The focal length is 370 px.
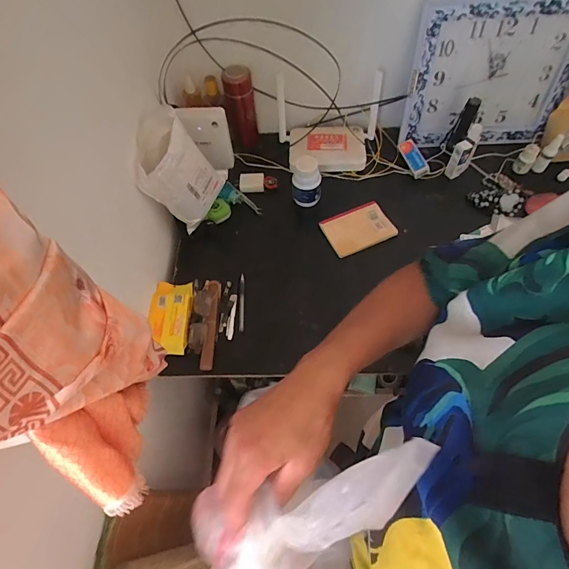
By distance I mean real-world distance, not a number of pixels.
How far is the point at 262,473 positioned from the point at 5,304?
0.20 metres

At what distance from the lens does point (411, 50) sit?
81.4 centimetres

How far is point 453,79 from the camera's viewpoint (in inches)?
33.87

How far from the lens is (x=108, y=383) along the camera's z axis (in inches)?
10.81

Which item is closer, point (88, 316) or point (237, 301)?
point (88, 316)

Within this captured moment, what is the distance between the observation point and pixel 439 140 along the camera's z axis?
954 millimetres

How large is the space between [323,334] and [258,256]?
0.23m

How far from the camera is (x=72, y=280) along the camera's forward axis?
0.833 feet

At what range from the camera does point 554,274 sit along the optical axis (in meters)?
0.23

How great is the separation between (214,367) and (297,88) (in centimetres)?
63.6

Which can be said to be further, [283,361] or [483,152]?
[483,152]

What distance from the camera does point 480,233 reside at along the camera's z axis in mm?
807

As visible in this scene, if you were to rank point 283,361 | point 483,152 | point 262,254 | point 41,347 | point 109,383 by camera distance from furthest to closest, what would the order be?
point 483,152 > point 262,254 > point 283,361 > point 109,383 > point 41,347

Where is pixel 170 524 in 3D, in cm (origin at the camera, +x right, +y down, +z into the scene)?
(-22.1, 46.8, 72.2)

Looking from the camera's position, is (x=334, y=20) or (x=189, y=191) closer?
(x=189, y=191)

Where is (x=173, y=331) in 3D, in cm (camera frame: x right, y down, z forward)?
(-21.7, 9.1, 72.3)

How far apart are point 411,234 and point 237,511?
73.5 cm

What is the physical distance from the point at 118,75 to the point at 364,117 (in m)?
0.59

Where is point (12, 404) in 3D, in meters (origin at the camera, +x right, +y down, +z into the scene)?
(-0.135, 0.060, 0.184)

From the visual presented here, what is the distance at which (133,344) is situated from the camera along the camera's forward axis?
31.1 centimetres

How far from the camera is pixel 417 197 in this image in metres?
0.90

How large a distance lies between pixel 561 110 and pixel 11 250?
1.11 meters

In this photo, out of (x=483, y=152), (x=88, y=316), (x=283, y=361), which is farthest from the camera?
(x=483, y=152)
